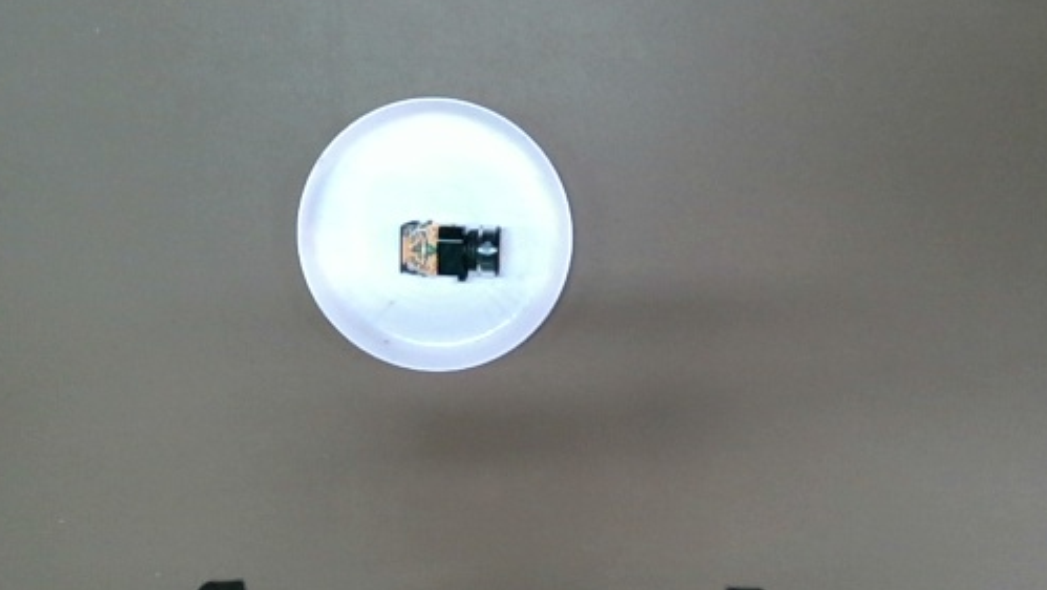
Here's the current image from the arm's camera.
estimated width of the plate:
186 millimeters
camera-to-plate distance:
570 millimeters
the switch observed depth:
551 millimeters
